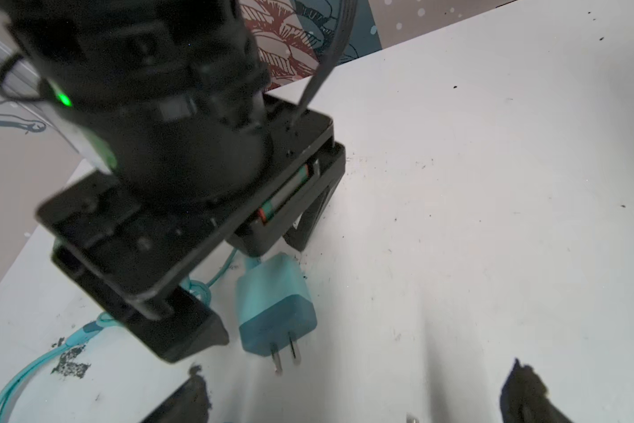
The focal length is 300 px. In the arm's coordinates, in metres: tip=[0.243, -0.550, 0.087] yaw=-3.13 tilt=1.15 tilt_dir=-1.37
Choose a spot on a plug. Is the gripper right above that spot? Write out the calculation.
Plug: at (277, 316)
Where the gripper would land: (404, 413)
Offset right in the picture ≈ -0.061 m
Offset up in the picture ≈ 0.046 m
Picture right, in the arm's axes = (cos(yaw), sin(yaw)) = (cos(-3.13), sin(-3.13)) = (-1.000, -0.012)
Picture up, in the arm's axes = (-sin(yaw), cos(yaw)) = (0.012, -1.000)
Move = offset right × picture right + offset up × picture up = -0.061 × (-1.000, -0.012) + 0.046 × (0.012, -1.000) = (0.062, -0.045) m
Target = tip + move = (0.243, -0.550) + (0.062, -0.045) = (0.305, -0.595) m
Length of the move = √(0.062² + (-0.045)²) = 0.077 m
Lined up (within 0.02 m)? 0.077 ≥ 0.02, so no
